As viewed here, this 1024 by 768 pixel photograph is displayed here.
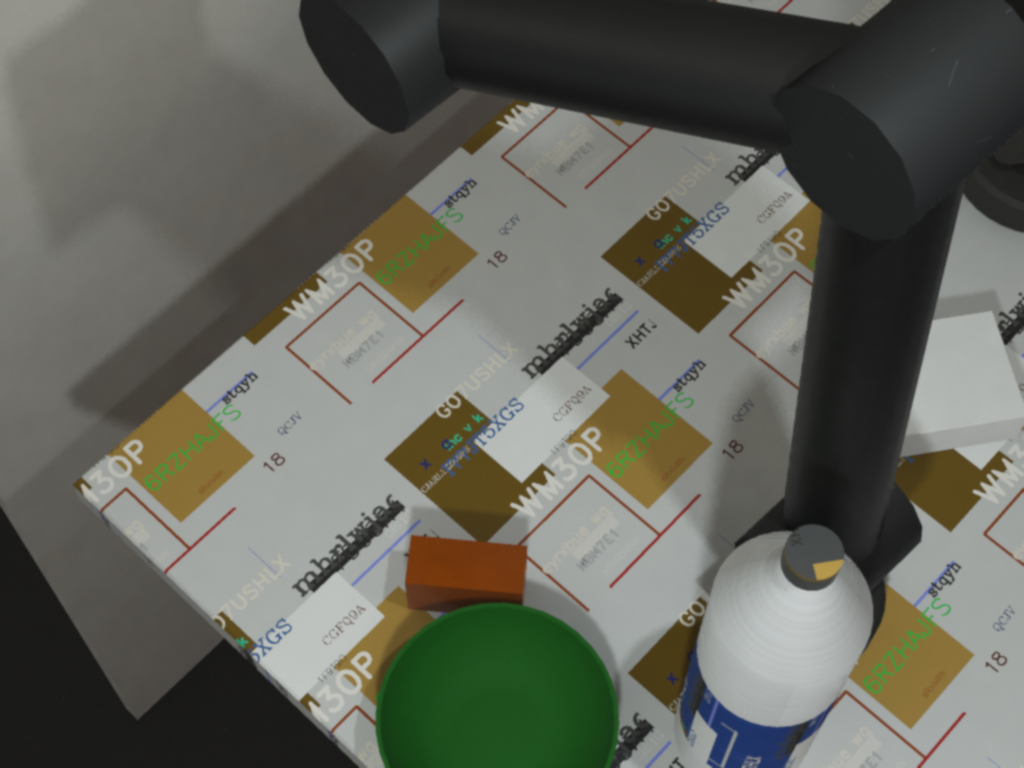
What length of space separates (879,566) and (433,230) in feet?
1.472

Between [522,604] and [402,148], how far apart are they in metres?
0.647

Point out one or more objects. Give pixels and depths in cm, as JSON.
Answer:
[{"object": "box", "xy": [964, 388], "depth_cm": 125.6}]

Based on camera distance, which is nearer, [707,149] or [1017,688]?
[1017,688]

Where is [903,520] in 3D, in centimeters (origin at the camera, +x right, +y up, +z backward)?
(23.9, -8.3, -109.5)

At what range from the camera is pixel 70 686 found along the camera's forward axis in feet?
7.055

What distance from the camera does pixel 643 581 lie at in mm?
1229

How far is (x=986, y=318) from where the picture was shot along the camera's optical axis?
50.48 inches

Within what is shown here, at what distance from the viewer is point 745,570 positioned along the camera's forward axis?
956 mm

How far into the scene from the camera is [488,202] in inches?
53.90

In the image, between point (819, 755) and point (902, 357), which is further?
point (819, 755)

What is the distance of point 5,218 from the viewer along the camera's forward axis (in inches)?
51.11

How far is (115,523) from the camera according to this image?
1247mm

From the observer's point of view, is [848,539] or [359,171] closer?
[848,539]

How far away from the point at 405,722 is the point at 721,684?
9.76 inches

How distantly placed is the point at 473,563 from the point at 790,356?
296 mm

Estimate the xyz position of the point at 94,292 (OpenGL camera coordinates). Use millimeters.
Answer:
(-338, 74, -1454)

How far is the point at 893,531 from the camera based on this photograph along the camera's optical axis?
1.093 m
